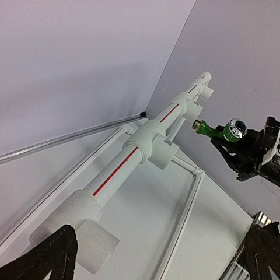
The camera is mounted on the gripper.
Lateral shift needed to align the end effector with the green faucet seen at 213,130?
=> Right: 9.5 cm.
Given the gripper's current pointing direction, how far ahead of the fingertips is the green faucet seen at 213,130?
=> 27.7 cm.
